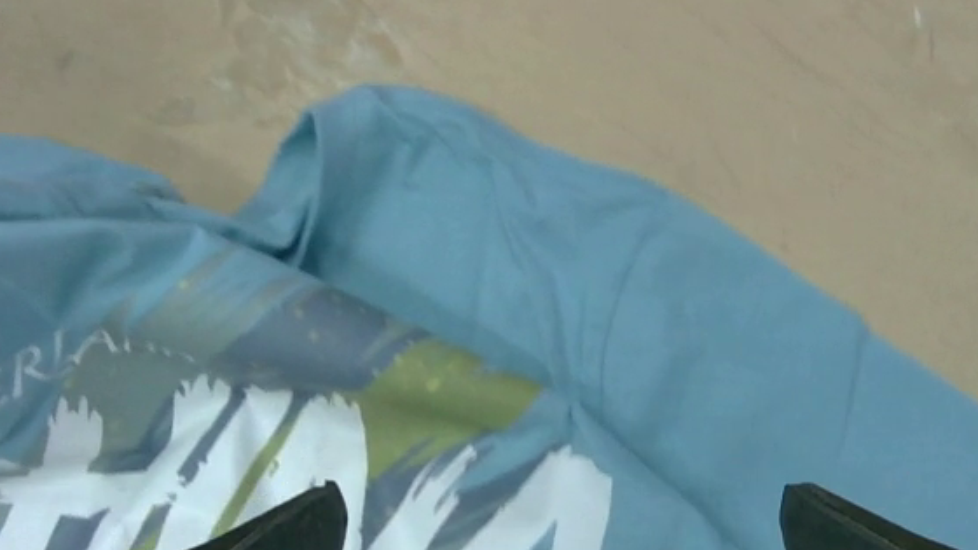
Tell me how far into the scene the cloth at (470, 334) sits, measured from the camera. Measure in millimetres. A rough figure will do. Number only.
312
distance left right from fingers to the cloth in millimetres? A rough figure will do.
38 left
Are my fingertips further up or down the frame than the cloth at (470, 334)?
down
